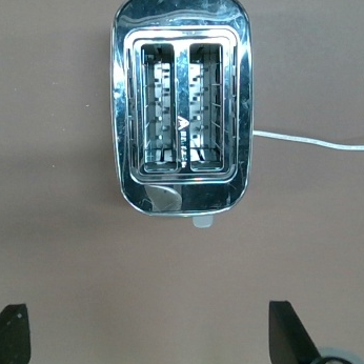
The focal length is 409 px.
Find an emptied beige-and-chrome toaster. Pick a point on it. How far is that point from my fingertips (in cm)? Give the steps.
Where the fingertips would meet: pixel (149, 310), depth ≈ 16.4 cm
Emptied beige-and-chrome toaster: pixel (183, 102), depth ≈ 45.2 cm
Forward = object depth - fingertip depth = 45.2 - 16.4 = 28.8 cm
Right of the fingertips ≈ 1.9 cm
Down from the fingertips ≈ -12.5 cm
Distance = √(forward² + right² + down²) = √(28.8² + 1.9² + (-12.5)²) = 31.5 cm
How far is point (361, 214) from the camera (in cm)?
66.0
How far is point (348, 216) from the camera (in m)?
0.660
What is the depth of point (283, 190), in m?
0.651
